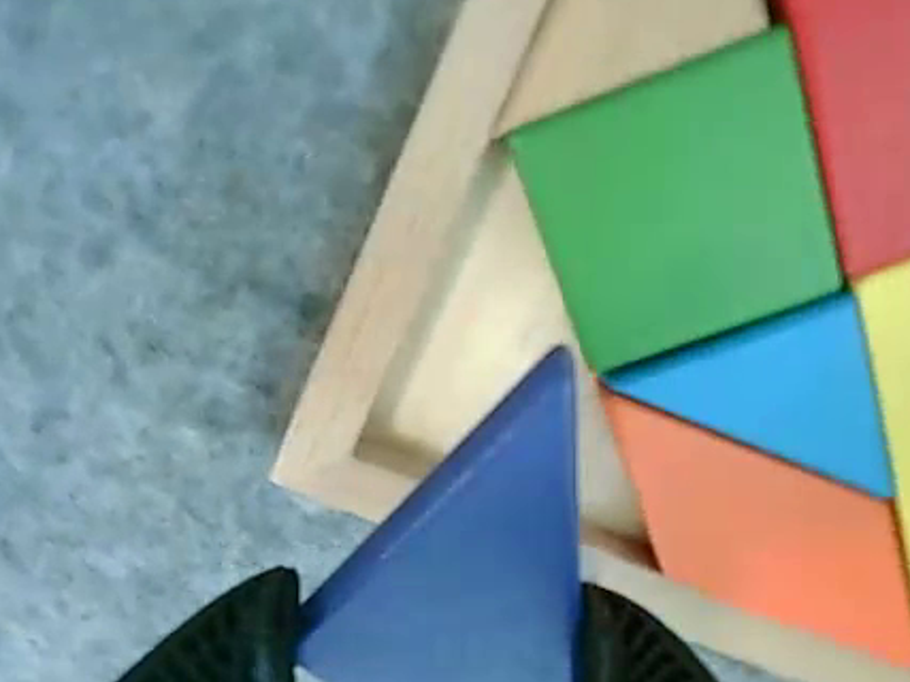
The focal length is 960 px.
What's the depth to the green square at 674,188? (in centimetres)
12.4 centimetres
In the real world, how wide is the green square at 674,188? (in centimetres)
3.6 centimetres
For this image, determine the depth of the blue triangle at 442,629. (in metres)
0.113 metres
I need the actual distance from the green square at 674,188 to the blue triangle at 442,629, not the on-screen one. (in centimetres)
6.3 centimetres
